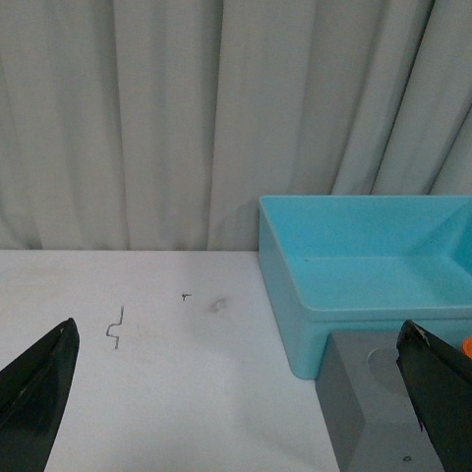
What's the approach distance from the fingertips to the round-recess cube at (372, 407)? Tell me briefly. Approximately 10.6 centimetres.
In this wrist-cam shot, is the round-recess cube at (372, 407) on the left or the right side of the fingers? Tell me briefly. Right, as far as I can tell.
From the gripper's perspective, how far above or below its aim is the round-recess cube at (372, 407)? Tell me briefly. Roughly 17.5 centimetres down.
